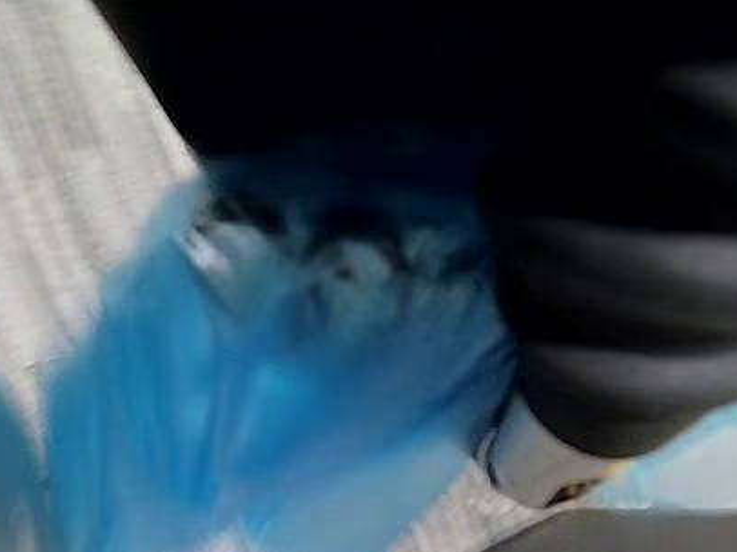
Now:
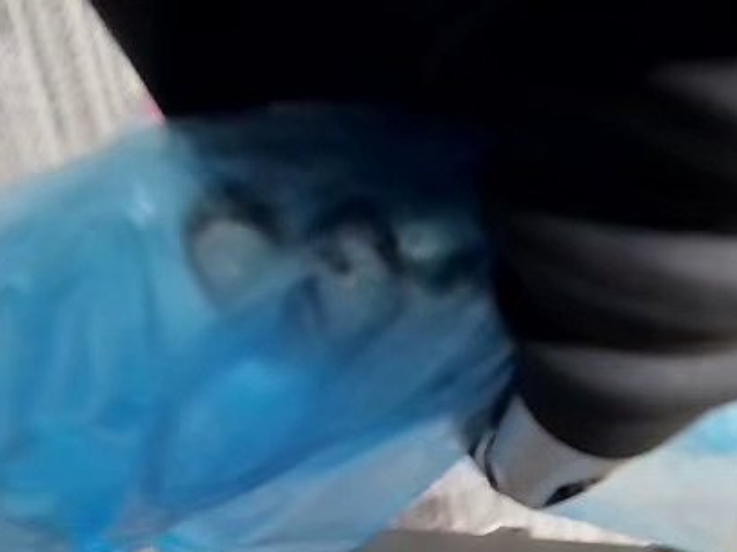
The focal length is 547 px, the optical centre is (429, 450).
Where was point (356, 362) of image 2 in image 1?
moved
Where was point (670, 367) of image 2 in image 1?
on the gripper
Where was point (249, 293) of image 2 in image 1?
moved
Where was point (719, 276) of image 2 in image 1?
on the gripper
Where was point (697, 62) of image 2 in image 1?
on the gripper
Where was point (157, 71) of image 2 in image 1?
on the gripper
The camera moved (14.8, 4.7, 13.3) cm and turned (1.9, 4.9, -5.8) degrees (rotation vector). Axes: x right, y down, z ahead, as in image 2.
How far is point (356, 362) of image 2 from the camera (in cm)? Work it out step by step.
In image 1: it moved, so can't triangulate
Depth by eye ≈ 8.8 cm
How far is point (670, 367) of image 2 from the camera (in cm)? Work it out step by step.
In image 1: it moves with the camera, so can't triangulate
Depth by eye ≈ 6.1 cm
